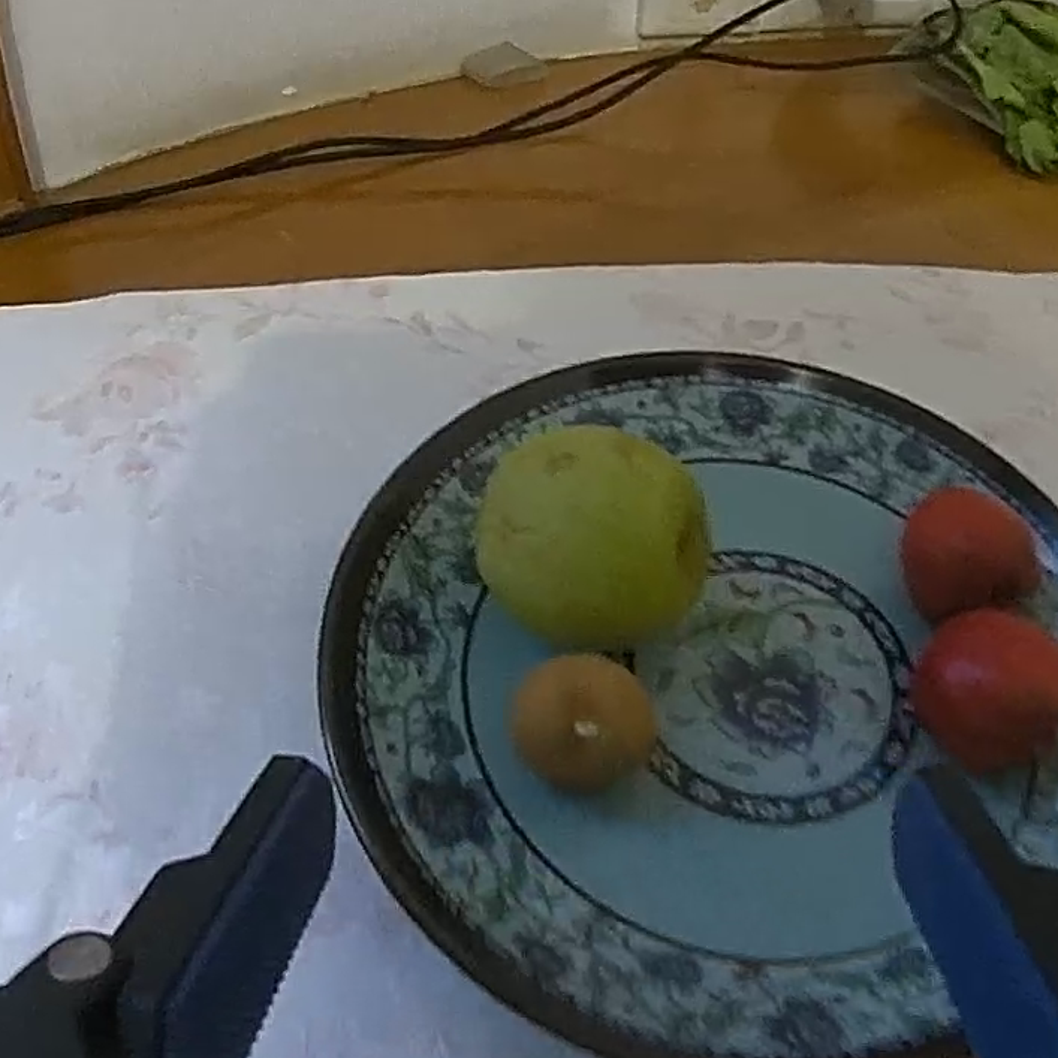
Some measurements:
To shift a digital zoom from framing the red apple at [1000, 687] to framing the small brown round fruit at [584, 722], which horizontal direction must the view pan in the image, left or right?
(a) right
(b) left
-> (b) left
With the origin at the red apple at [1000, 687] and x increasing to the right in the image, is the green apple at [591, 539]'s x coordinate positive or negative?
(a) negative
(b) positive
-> (a) negative
